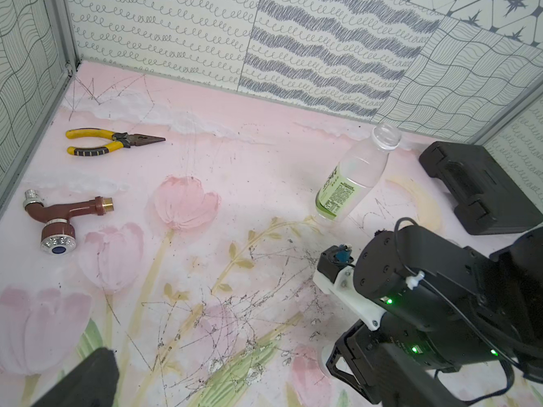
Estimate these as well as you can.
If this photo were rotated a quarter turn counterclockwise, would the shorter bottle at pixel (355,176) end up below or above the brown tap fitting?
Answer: above
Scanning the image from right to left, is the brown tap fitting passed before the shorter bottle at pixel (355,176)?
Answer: no
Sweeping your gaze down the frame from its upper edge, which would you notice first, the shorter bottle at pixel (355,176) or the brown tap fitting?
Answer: the shorter bottle
